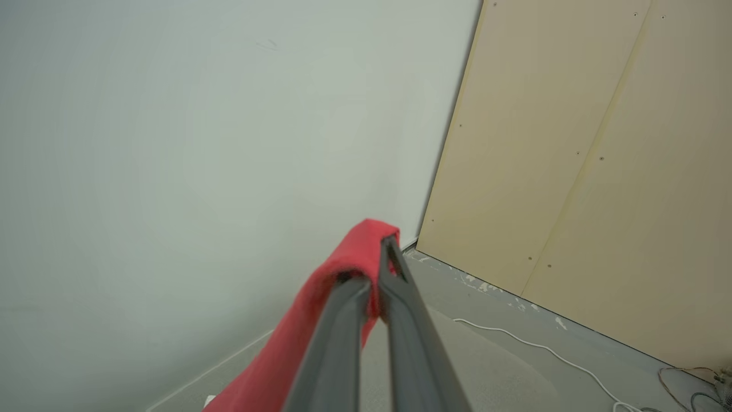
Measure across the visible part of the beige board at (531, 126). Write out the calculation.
Actual size ≈ 50.6 cm
Edges: (458, 96), (588, 149)
Apparent size = √((588 − 458)² + (149 − 96)²) = 140 px
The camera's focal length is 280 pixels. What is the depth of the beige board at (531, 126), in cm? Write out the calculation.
Depth = focal length × actual size ÷ apparent size = 280 × 50.6 ÷ 140 = 101.2 cm
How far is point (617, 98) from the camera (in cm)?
89.1
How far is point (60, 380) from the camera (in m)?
0.397
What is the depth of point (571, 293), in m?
1.134
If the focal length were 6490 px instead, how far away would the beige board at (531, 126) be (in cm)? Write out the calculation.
Depth = focal length × actual size ÷ apparent size = 6490 × 50.6 ÷ 140 = 2345.7 cm
